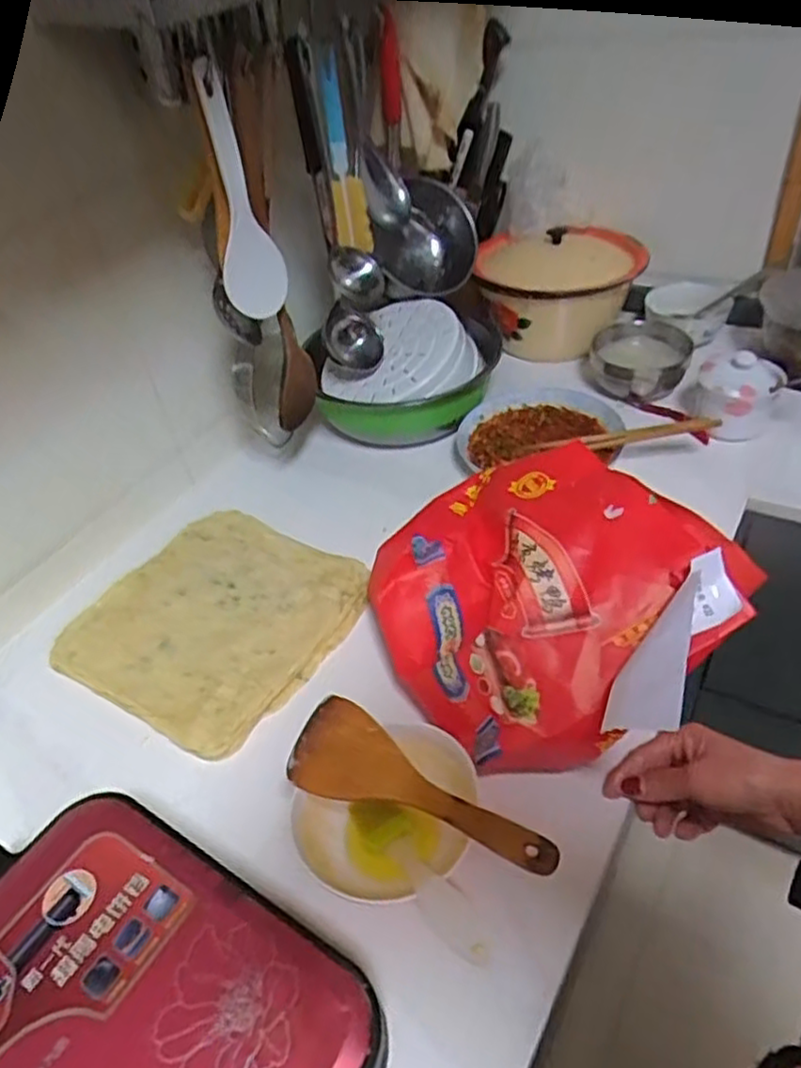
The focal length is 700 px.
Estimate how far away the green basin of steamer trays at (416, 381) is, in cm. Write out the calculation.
Opposite edges: (306, 349), (502, 349)
Actual size ≈ 26.2 cm
Apparent size = 502 − 306 = 196 px
Distance from the camera = focal length × actual size ÷ apparent size = 700 × 26.2 ÷ 196 = 93.6 cm
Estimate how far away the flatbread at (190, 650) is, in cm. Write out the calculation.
Opposite edges: (51, 666), (367, 570)
Actual size ≈ 34.2 cm
Apparent size = √((367 − 51)² + (666 − 570)²) = 330 px
Distance from the camera = focal length × actual size ÷ apparent size = 700 × 34.2 ÷ 330 = 72.5 cm
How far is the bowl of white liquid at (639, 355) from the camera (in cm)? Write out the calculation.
Opposite edges: (585, 360), (691, 360)
Actual size ≈ 14.5 cm
Apparent size = 691 − 585 = 106 px
Distance from the camera = focal length × actual size ÷ apparent size = 700 × 14.5 ÷ 106 = 95.8 cm
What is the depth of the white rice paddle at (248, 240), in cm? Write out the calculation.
Opposite edges: (213, 66), (251, 319)
Actual size ≈ 24.0 cm
Apparent size = √((251 − 213)² + (319 − 66)²) = 256 px
Distance from the camera = focal length × actual size ÷ apparent size = 700 × 24.0 ÷ 256 = 65.6 cm
